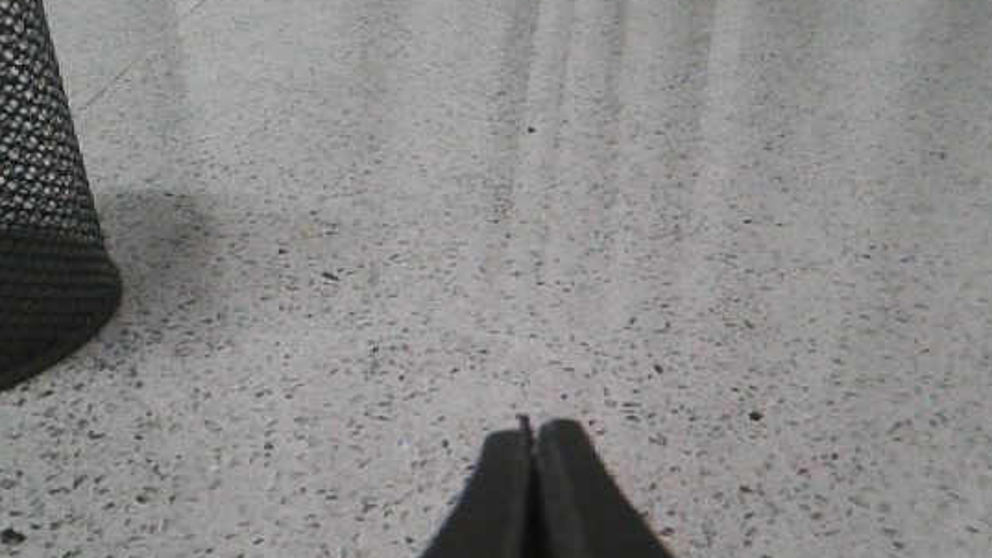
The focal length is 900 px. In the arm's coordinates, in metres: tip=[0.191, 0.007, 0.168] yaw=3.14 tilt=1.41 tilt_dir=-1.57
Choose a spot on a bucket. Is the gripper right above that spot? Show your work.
Bucket: at (2, 148)
Going straight down, the gripper lands: below the picture
Offset right in the picture ≈ -0.121 m
Offset up in the picture ≈ 0.108 m
Picture right, in the arm's axes = (cos(yaw), sin(yaw)) = (cos(3.14), sin(3.14)) = (-1.000, 0.002)
Picture up, in the arm's axes = (-sin(yaw), cos(yaw)) = (-0.002, -1.000)
Move = offset right × picture right + offset up × picture up = -0.121 × (-1.000, 0.002) + 0.108 × (-0.002, -1.000) = (0.121, -0.108) m
Goal = tip + move = (0.191, 0.007) + (0.121, -0.108) = (0.312, -0.101) m
Distance to move = √(0.121² + (-0.108)²) = 0.162 m
Lined up (within 0.02 m)? 0.162 ≥ 0.02, so no
